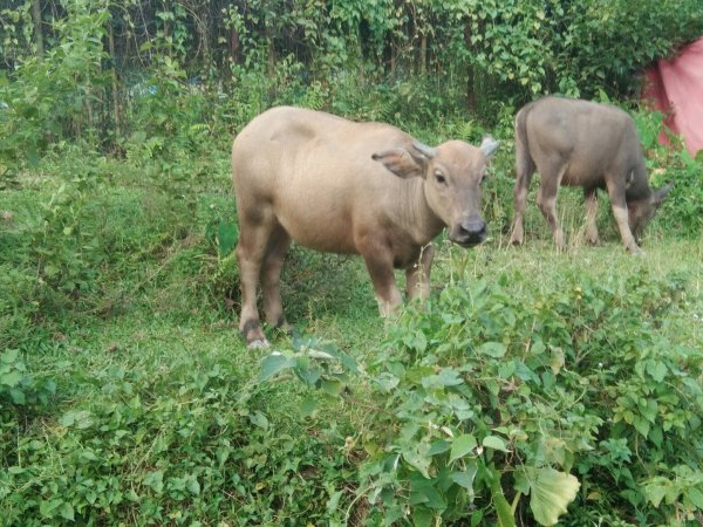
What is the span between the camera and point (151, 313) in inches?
251

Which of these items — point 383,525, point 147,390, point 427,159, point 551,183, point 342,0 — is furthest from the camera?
point 342,0

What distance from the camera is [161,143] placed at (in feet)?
22.8

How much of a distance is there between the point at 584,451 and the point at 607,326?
560 millimetres

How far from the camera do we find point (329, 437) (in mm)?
4551

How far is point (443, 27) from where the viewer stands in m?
11.3

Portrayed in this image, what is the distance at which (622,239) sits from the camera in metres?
9.12

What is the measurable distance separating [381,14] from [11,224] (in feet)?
17.9

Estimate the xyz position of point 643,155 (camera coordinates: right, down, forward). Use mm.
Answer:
(2974, -1103, 9853)

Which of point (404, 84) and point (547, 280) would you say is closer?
point (547, 280)

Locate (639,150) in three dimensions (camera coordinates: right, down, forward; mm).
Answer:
(2754, -1083, 9276)

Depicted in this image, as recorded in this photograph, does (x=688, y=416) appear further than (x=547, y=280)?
No

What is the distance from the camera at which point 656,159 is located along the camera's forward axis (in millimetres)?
10264

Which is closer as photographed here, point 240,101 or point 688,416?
point 688,416

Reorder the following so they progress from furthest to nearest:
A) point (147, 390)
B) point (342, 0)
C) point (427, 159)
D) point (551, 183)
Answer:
1. point (342, 0)
2. point (551, 183)
3. point (427, 159)
4. point (147, 390)

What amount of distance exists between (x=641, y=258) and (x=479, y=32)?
4049 millimetres

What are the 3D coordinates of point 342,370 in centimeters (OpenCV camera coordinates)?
(-4, 45, 416)

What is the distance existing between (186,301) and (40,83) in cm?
163

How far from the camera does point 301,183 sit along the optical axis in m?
6.18

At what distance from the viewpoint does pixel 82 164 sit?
7.83 metres

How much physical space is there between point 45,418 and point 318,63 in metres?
7.01

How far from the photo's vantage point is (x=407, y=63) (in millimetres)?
11561

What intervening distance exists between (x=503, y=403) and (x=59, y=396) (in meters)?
2.29
